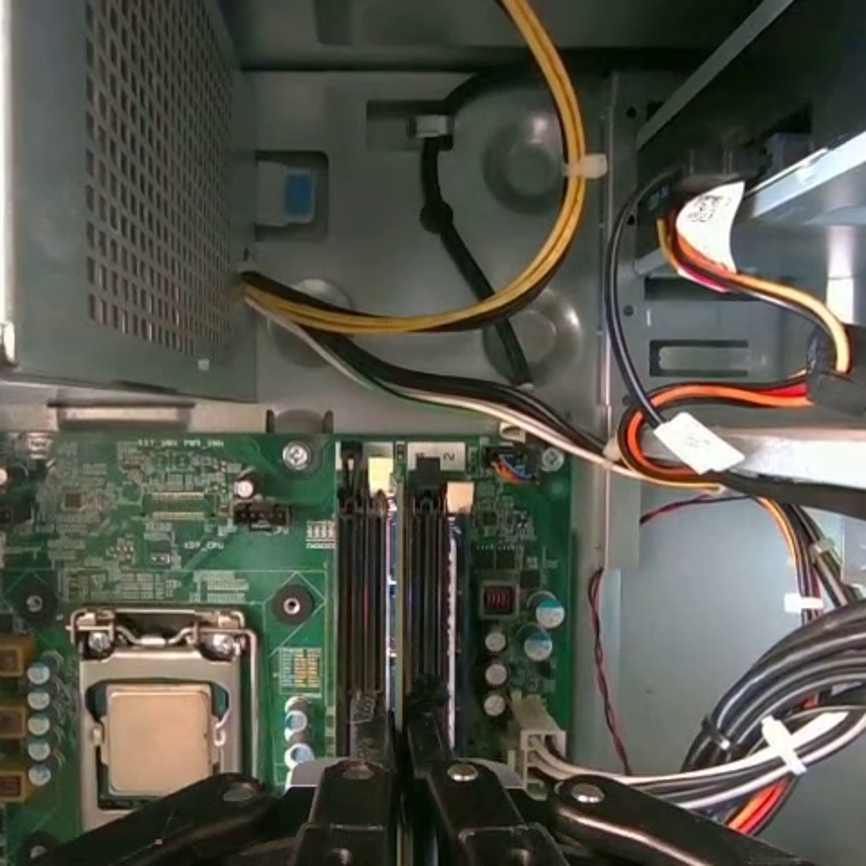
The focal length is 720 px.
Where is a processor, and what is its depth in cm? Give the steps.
Location: (159, 742)
Endpoints: (105, 741), (211, 741)
Span in the image = 211 - 105 = 106 px
Actual span ~ 3.0 cm
Distance = focal length * actual span / span in the image = 720 * 3.0 / 106 = 20.4 cm
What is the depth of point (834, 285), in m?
0.21
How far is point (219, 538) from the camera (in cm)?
20.6
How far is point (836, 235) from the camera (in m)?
0.16
